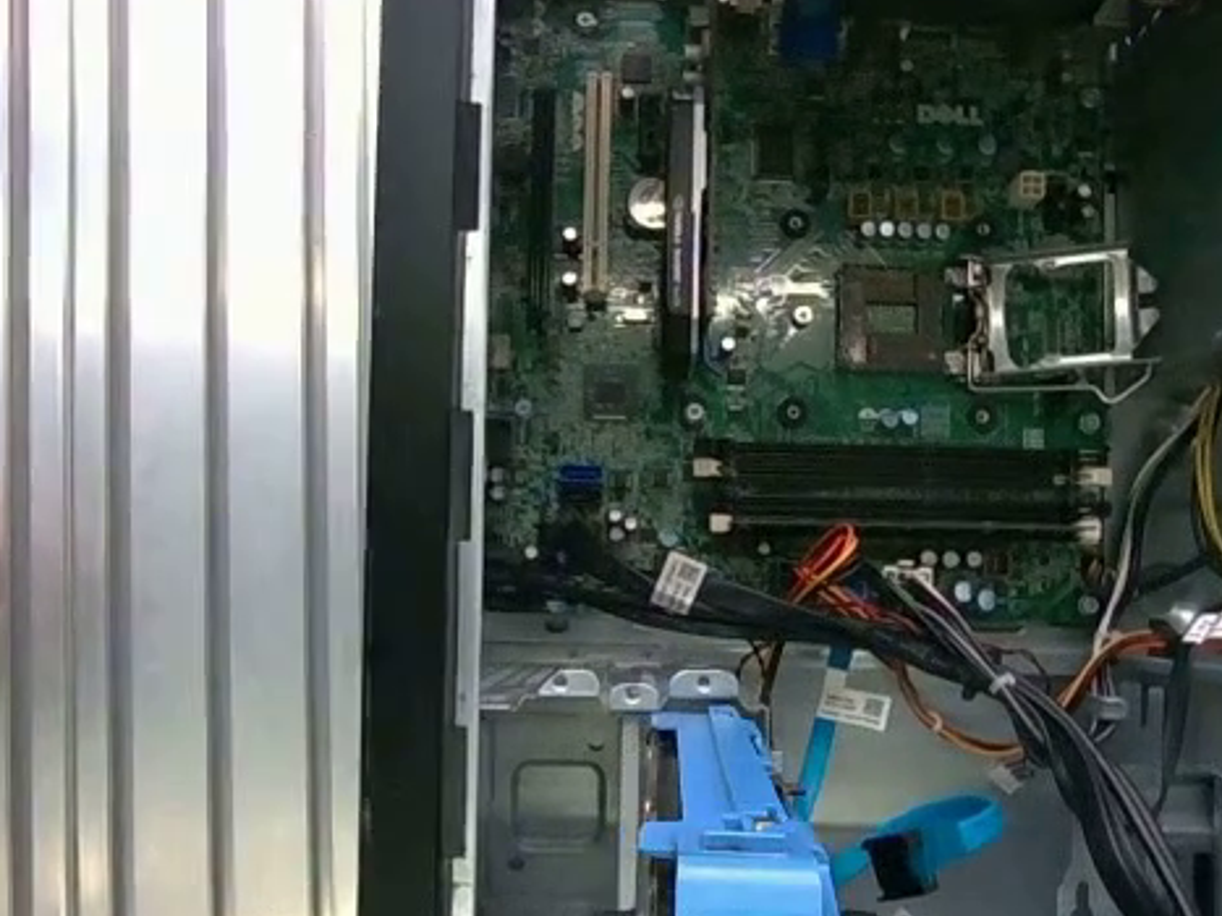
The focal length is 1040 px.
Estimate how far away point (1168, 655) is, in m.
0.375
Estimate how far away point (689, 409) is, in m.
0.404
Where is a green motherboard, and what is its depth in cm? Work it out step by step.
Pixel: (739, 221)
Opposite edges: (793, 550), (808, 16)
Size in pixels = sqrt((808 - 793)^2 + (550 - 16)^2) = 534 px
Physical size: about 20.9 cm
Distance from the camera = focal length * physical size / size in pixels = 1040 * 20.9 / 534 = 40.7 cm
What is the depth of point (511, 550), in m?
0.395
